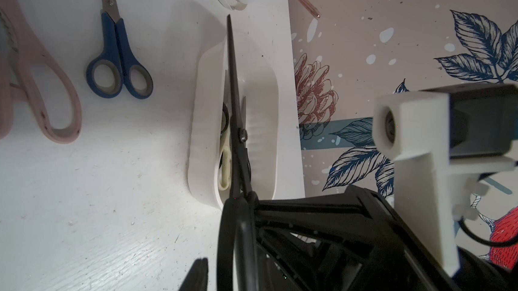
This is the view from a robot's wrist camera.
Q1. How much does the wrist need to advance for the fingertips to be even with the scissors seen at (116, 57)?
A1. 16.3 cm

Q2. What is the two-direction offset between the gripper axis and the scissors seen at (116, 57)?
A2. Left: 12.0 cm / up: 7.4 cm

